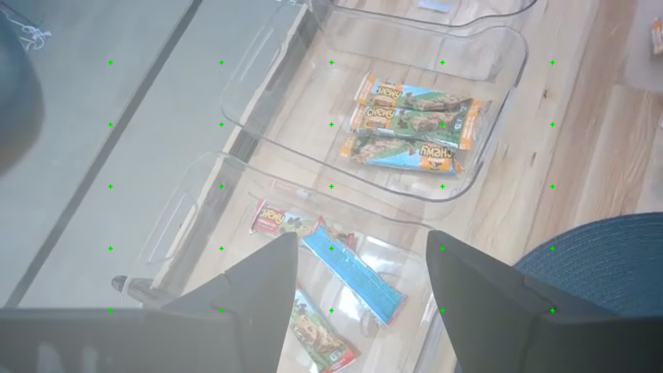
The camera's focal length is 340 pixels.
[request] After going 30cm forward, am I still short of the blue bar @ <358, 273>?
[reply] no
